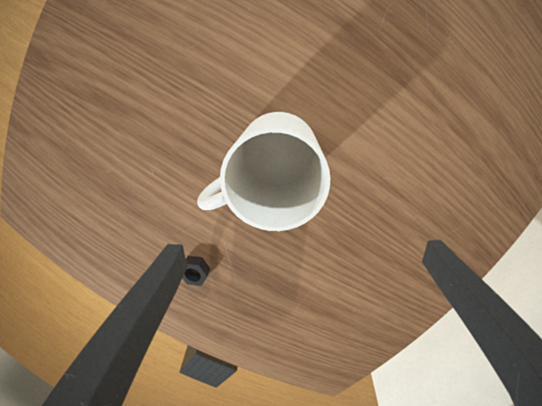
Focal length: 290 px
Sideways move to line up with the nut at pixel (196,276), please. [millimetres] Number only. Count right as positive.
=> -118
What lateral and vertical jog brings the TCP onto the line toward the spot at pixel (502,38)? [millimetres] Number only. Positive means right and up.
=> 233, 136
In gripper-forward terms, how far away is the mug at pixel (272,174) from the tips? [millimetres] Number only.
=> 178
What's the horizontal offset of the mug at pixel (272,174) from the tool tip in this view? [millimetres] Number only. Positive means right.
=> -20
Find how much the nut at pixel (196,276) is above or below the end effector axis, per the wrist camera. [millimetres] Number only. Use signs: + is up.
=> -158
How far forward of the tool tip is the nut at pixel (196,276), along the tool axis? [millimetres] Number only.
=> 176
